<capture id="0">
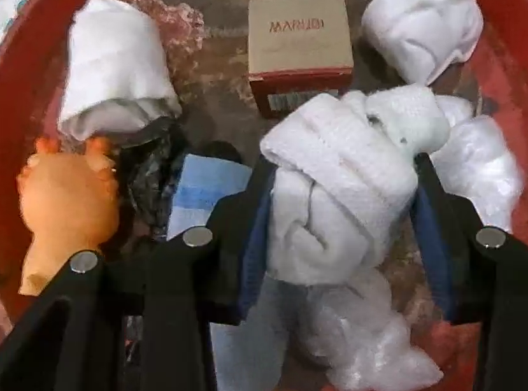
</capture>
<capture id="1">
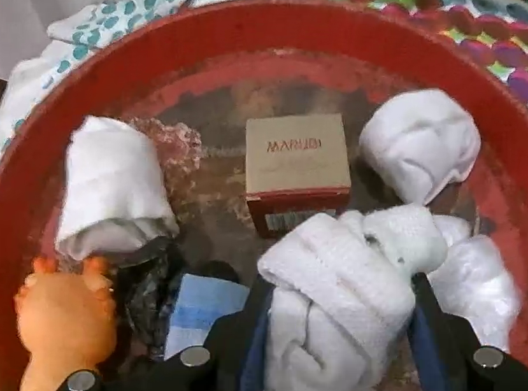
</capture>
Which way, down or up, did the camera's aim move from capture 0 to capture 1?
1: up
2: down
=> 1: up
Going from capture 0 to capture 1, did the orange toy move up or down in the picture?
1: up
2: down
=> 2: down
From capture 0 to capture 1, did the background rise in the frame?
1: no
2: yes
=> 1: no
